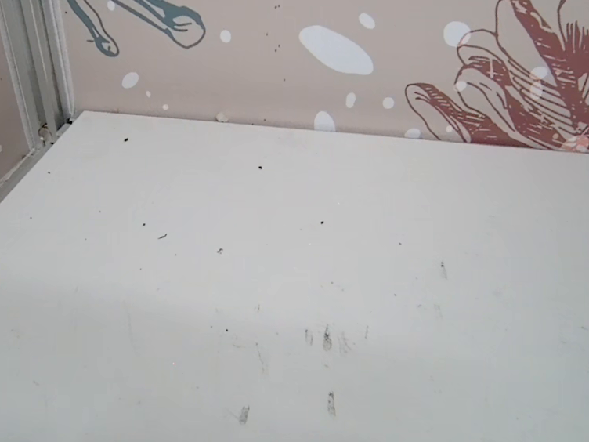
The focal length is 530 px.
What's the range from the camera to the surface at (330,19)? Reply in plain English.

45.4 cm from the camera.

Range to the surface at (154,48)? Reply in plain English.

It's roughly 47.3 cm from the lens.

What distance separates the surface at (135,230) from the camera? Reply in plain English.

The camera is 33.3 cm from the surface at (135,230).

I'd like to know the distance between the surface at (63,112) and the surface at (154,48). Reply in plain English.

About 11.6 cm.

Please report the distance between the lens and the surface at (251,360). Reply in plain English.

Looks like 26.1 cm.

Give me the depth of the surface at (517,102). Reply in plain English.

Depth: 47.8 cm.

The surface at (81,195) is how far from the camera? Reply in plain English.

Close to 36.0 cm.

